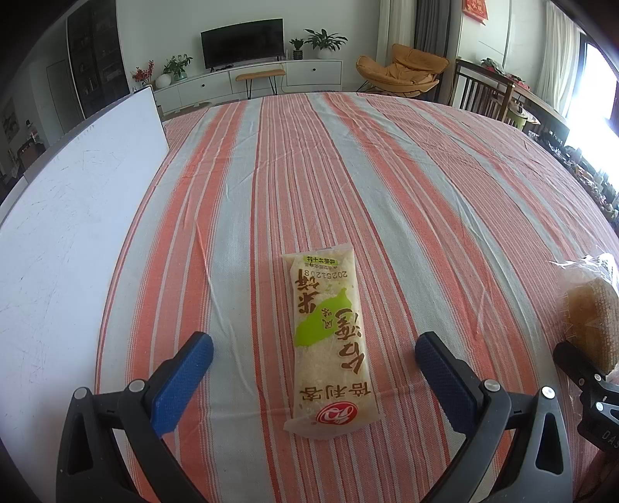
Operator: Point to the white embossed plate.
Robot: no white embossed plate visible
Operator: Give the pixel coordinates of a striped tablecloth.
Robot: (348, 155)
